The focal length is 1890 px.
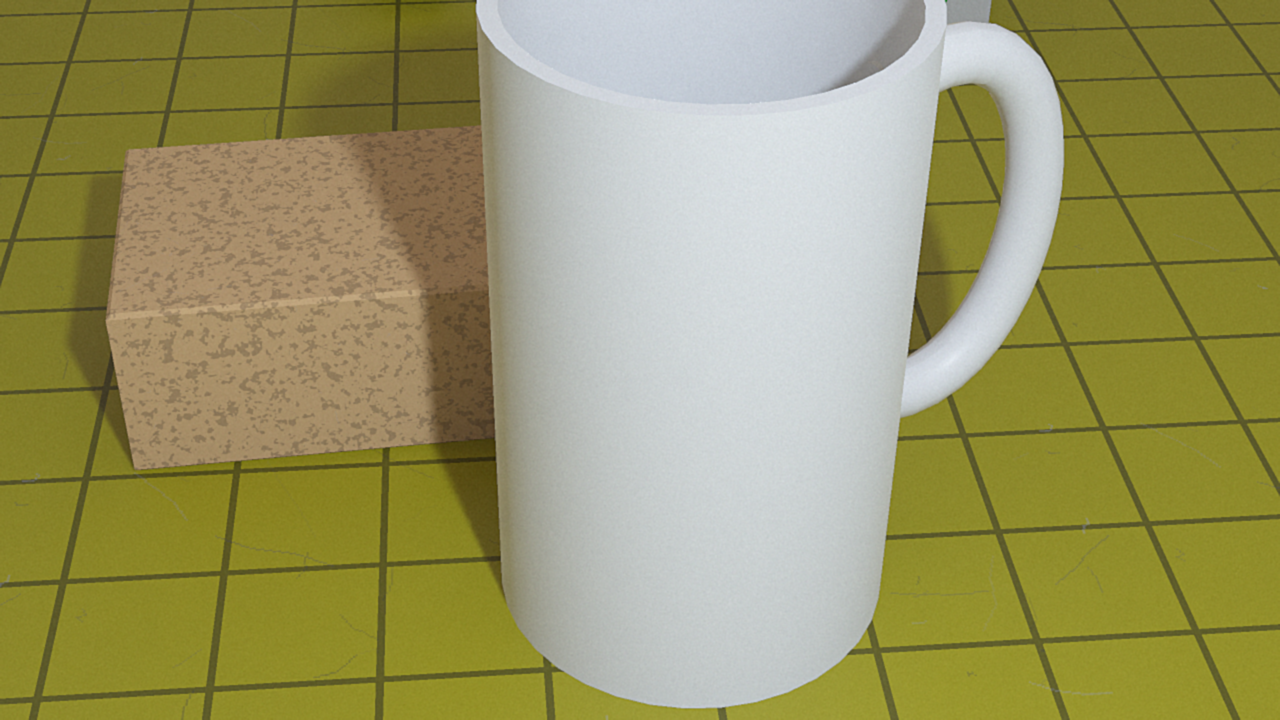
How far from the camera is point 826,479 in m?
0.291

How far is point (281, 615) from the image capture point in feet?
1.079

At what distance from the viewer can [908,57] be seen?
0.850ft

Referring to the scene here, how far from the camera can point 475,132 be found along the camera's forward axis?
39.1cm

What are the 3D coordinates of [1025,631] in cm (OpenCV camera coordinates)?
(6.7, 4.7, 32.8)

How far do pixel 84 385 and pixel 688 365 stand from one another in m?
0.162

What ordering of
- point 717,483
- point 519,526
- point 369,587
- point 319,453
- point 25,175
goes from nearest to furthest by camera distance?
point 717,483 < point 519,526 < point 369,587 < point 319,453 < point 25,175

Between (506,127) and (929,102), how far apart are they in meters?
0.060

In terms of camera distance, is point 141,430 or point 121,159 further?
point 121,159

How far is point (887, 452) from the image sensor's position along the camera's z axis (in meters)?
0.305

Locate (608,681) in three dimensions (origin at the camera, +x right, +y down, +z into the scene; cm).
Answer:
(-0.5, 5.3, 31.3)

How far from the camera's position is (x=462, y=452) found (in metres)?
0.365

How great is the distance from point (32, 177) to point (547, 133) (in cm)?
22.8

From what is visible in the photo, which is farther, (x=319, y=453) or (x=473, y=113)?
(x=473, y=113)

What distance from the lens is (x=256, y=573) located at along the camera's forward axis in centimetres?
33.7

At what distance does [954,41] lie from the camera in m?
0.296

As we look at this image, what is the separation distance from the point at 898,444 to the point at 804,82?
0.290ft

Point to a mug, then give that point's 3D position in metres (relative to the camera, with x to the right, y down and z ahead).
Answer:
(725, 316), at (0.012, -0.006, 0.265)
